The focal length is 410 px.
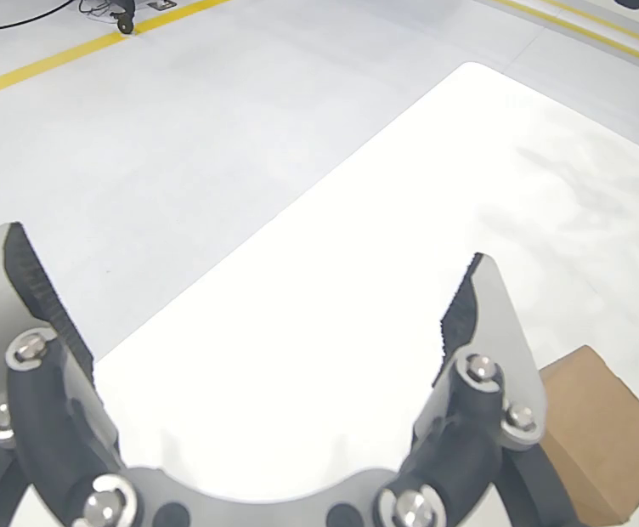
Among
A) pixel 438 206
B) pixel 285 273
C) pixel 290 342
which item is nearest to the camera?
pixel 290 342

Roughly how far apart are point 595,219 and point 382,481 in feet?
1.866

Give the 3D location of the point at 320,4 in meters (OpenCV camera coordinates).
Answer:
(0.017, -1.458, 2.205)

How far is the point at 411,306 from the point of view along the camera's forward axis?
394mm

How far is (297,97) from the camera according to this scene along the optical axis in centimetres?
162.3

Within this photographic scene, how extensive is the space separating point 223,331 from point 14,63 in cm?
186.5

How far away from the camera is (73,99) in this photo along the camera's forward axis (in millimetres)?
1387

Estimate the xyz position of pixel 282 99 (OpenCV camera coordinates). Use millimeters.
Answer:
(-145, -663, 1600)

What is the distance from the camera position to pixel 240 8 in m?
2.029

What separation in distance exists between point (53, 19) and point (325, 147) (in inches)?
59.87

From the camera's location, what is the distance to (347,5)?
2239mm

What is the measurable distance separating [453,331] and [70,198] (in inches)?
51.01

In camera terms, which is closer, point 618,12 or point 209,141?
point 209,141

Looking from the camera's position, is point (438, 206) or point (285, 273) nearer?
point (285, 273)

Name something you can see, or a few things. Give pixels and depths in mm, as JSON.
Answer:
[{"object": "carton", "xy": [602, 436], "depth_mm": 265}]

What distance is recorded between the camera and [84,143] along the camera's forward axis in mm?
1264

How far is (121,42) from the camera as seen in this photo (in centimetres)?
167.1

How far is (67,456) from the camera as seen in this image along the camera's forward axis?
0.212 feet
